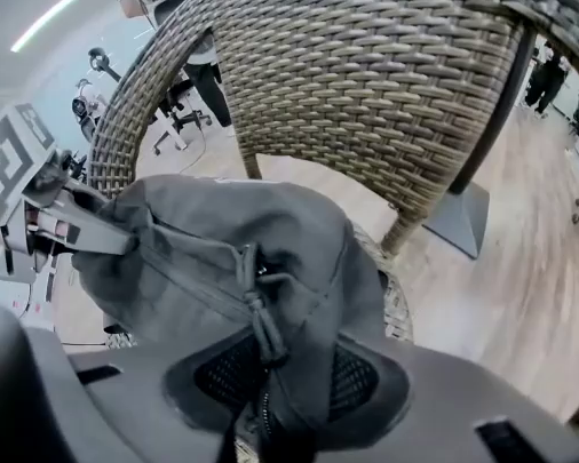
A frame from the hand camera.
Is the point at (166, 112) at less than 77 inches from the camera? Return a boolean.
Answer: true
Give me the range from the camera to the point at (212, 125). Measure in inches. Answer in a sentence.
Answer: The point at (212, 125) has a depth from the camera of 55.7 inches.
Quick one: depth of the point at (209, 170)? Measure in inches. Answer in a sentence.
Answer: Along the camera's viewing axis, the point at (209, 170) is 41.7 inches out.
